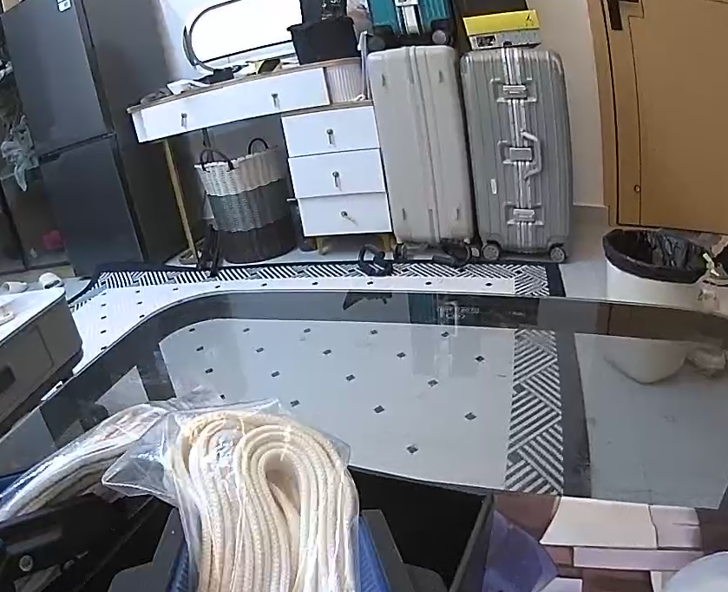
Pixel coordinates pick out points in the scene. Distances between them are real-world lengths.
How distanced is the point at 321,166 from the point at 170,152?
0.761 meters

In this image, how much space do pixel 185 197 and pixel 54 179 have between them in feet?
2.138

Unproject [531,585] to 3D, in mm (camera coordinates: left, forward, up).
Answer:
(-87, 224, -135)

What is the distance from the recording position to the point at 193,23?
2.128 m

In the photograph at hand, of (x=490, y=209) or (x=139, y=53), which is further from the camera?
(x=139, y=53)

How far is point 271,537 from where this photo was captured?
0.106 metres

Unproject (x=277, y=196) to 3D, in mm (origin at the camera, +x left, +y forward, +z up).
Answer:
(340, 2128, 409)

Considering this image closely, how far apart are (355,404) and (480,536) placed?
0.235 meters

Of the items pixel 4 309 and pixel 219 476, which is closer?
pixel 219 476

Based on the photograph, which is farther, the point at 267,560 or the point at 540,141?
the point at 540,141

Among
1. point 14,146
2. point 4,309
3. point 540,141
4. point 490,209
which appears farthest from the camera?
point 14,146

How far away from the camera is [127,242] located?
7.226 feet

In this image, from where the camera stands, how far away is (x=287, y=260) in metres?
2.122

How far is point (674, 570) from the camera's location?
0.706 ft

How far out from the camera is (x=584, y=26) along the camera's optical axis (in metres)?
1.854

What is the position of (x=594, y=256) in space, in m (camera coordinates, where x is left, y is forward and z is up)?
(-0.853, 1.841, 0.173)

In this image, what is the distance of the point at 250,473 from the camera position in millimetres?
117

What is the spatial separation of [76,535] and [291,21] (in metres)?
2.277

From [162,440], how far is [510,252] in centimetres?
189.9

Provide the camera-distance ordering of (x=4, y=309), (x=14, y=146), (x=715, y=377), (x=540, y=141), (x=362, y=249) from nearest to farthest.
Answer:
(x=715, y=377)
(x=4, y=309)
(x=540, y=141)
(x=362, y=249)
(x=14, y=146)

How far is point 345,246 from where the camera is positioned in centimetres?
208.7

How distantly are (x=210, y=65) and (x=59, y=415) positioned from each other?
7.028ft

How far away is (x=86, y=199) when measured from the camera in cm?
216.2
